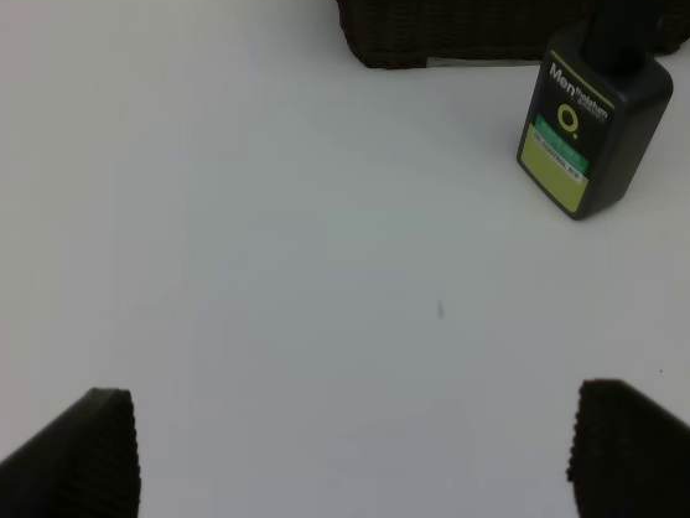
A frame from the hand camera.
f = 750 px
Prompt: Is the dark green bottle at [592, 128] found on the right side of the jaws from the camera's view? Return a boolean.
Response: true

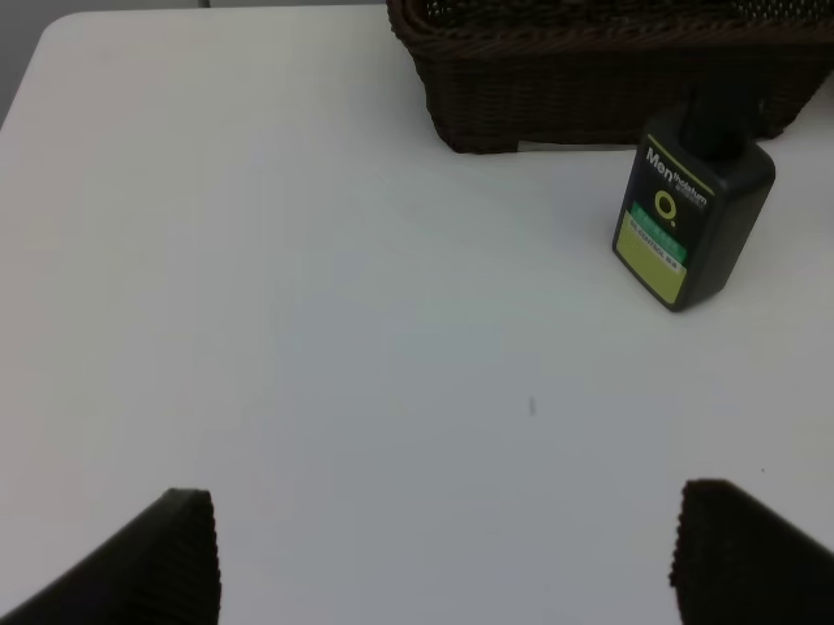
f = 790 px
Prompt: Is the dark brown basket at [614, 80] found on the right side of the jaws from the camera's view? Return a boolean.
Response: true

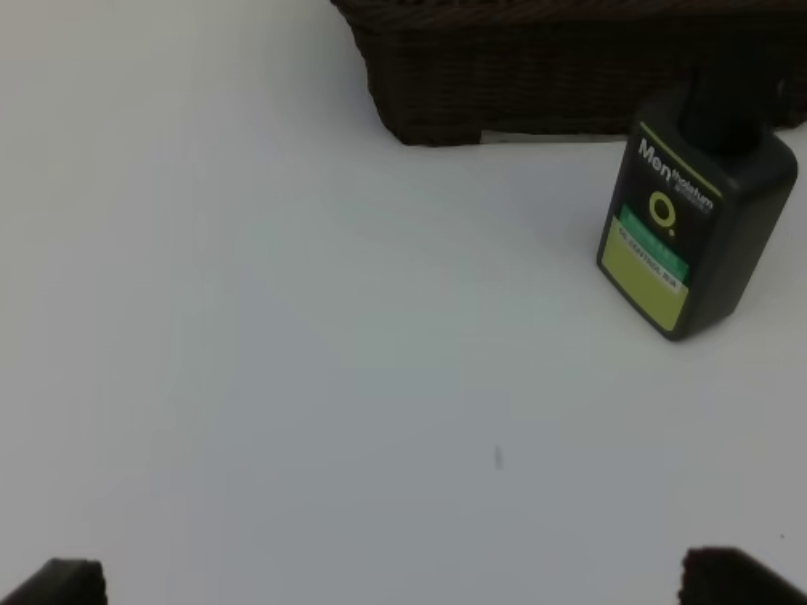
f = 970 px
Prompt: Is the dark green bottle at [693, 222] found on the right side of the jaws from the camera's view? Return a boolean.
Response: true

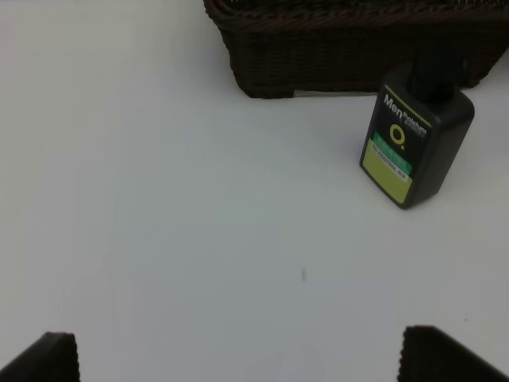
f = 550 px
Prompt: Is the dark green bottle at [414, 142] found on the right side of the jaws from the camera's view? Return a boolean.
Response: true

